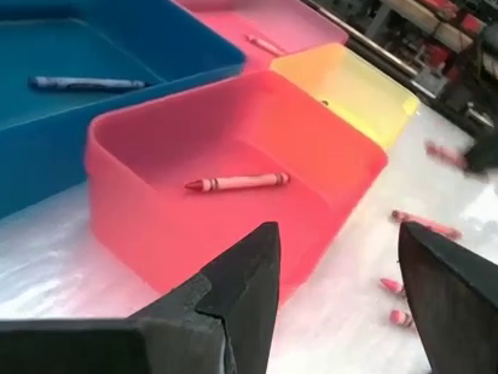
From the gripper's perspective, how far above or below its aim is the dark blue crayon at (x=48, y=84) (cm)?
Just 1.9cm up.

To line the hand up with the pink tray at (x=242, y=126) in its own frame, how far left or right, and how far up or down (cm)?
It's 6.5cm left and 2.4cm down.

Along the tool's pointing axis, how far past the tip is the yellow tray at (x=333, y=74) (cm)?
Around 43.5cm to go.

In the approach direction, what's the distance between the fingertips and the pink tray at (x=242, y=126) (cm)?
24.4cm more.

